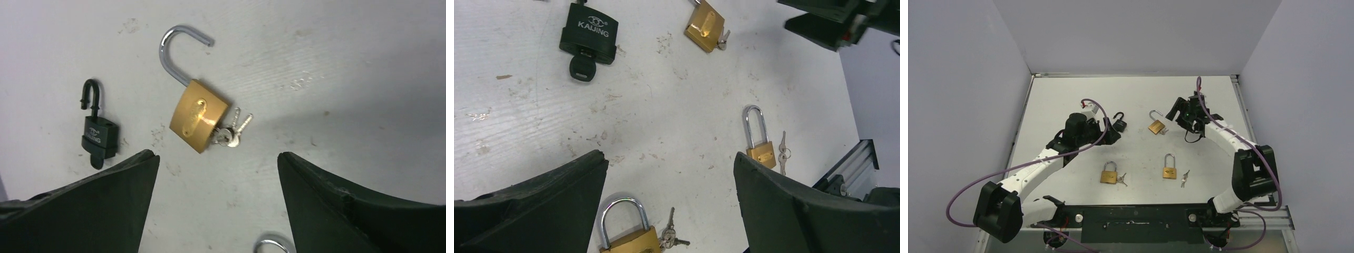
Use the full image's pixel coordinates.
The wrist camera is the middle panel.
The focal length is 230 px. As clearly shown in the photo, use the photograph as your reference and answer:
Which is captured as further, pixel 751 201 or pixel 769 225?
pixel 751 201

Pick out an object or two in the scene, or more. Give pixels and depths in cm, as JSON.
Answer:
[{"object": "black-headed key", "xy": [582, 68], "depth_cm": 24.0}]

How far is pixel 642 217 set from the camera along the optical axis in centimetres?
27.4

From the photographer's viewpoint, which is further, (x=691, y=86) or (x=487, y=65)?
(x=691, y=86)

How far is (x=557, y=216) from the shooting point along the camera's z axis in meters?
0.089

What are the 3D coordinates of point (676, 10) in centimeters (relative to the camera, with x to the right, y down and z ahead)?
(0.1, -17.2, 33.0)

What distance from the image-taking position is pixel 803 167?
472 millimetres

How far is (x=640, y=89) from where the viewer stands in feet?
0.965

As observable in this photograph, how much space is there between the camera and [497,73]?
8.56 inches

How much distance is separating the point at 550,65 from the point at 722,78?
9.69 inches

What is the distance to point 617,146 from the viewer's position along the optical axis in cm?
27.5

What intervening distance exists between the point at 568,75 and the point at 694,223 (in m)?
0.253

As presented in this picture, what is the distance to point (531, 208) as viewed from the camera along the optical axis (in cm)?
7.4

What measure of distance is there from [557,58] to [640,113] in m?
0.111

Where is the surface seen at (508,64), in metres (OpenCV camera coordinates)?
(-0.166, -0.064, 0.223)

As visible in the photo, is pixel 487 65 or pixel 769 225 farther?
pixel 487 65

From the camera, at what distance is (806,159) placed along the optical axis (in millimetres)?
482

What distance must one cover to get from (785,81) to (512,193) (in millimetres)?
486
